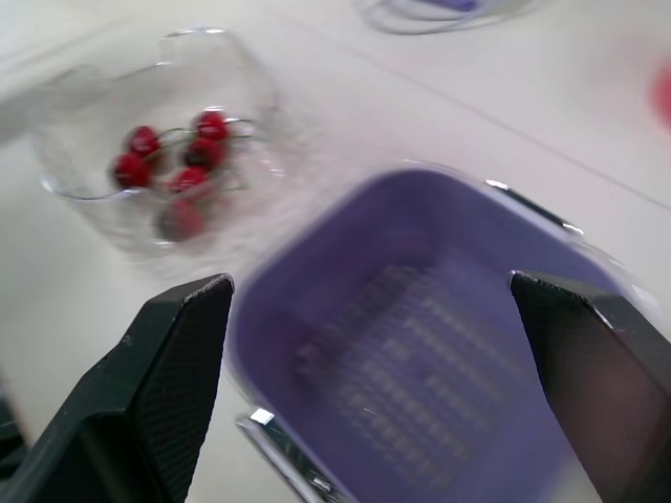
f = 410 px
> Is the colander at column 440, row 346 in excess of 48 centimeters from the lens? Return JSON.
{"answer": false}
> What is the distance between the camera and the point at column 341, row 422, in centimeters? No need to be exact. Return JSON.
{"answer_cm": 22}
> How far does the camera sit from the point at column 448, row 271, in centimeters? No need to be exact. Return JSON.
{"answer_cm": 24}
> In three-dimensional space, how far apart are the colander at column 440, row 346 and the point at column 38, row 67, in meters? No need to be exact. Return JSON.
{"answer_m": 0.50}
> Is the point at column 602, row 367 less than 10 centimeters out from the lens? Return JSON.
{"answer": true}
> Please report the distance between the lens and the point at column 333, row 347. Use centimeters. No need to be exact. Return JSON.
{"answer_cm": 24}
